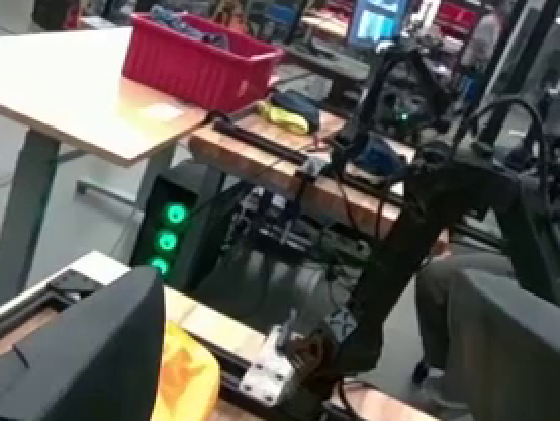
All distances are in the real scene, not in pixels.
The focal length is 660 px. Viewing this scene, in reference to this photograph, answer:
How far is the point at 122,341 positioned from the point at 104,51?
265.0 cm

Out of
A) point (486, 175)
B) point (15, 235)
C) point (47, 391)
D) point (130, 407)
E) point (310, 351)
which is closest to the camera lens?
point (47, 391)

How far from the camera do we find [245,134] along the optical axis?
208.5 centimetres

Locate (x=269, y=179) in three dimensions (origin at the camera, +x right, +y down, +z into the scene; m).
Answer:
(-0.031, -0.093, 1.918)

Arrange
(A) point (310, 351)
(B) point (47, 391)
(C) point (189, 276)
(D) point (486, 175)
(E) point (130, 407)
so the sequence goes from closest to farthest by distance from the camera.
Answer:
(B) point (47, 391)
(E) point (130, 407)
(D) point (486, 175)
(A) point (310, 351)
(C) point (189, 276)

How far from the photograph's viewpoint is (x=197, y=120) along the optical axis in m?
2.075

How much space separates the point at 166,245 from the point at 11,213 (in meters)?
0.689

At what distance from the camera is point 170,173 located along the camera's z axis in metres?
2.653

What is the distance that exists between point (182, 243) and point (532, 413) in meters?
2.411

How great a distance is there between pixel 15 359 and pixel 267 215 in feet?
9.666

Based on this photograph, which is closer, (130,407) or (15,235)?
(130,407)

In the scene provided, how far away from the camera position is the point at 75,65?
2215 millimetres

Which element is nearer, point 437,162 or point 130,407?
point 130,407

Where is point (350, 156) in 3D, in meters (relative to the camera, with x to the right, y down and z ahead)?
(0.215, -0.165, 2.016)

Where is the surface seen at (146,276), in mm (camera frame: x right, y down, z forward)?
(-20, 10, 98)

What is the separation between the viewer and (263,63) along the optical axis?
7.698 ft

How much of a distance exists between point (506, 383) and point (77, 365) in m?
0.055

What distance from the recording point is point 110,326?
0.262 ft

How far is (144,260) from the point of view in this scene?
254.5 centimetres

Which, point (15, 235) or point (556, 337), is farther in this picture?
point (15, 235)

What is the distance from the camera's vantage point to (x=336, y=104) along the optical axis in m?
3.113

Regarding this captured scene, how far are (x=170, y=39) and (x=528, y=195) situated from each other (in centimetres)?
180.3

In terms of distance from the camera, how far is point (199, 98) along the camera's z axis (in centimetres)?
222.2
